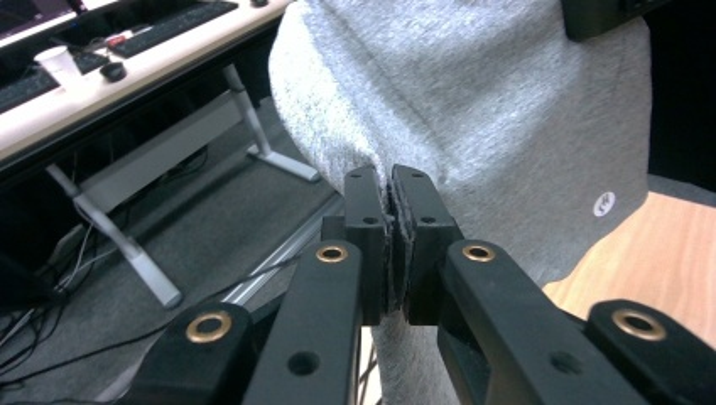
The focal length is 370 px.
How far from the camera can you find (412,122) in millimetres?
152

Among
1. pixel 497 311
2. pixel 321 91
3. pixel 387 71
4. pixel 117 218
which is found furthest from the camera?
pixel 117 218

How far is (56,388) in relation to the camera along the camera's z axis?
116.7 centimetres

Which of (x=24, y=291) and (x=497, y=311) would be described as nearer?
(x=497, y=311)

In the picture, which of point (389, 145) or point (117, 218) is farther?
point (117, 218)

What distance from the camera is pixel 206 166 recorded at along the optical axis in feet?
6.285

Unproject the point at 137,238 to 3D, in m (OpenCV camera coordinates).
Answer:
(-0.967, 0.157, 1.598)

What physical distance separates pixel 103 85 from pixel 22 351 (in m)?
1.046

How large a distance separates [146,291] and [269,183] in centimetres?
66.9

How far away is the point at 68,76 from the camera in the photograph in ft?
3.097

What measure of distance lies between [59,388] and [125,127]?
3.590ft

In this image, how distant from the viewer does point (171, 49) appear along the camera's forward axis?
1042mm

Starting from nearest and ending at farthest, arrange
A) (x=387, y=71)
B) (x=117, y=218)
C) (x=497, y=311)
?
1. (x=497, y=311)
2. (x=387, y=71)
3. (x=117, y=218)

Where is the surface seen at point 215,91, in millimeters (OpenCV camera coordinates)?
(-685, -533, 1753)

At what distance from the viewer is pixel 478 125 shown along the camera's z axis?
164 millimetres

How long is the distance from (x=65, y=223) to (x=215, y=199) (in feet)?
2.168

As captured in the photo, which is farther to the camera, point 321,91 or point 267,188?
point 267,188

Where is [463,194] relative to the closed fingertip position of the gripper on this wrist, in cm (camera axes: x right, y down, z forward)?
(3.7, -0.6, 5.2)

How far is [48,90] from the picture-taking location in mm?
968

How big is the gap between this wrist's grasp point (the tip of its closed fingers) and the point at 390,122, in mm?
43

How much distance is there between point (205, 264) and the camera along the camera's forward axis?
4.674ft

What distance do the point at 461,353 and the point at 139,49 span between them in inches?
51.86

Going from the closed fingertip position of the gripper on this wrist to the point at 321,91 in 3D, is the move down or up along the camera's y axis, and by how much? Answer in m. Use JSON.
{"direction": "up", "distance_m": 0.039}

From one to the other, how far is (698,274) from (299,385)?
0.531m

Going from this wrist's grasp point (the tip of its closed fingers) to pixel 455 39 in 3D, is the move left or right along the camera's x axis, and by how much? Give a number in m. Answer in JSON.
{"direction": "right", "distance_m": 0.031}

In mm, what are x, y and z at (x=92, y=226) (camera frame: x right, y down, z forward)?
(-1195, 108, 1633)

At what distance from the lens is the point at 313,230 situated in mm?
1449
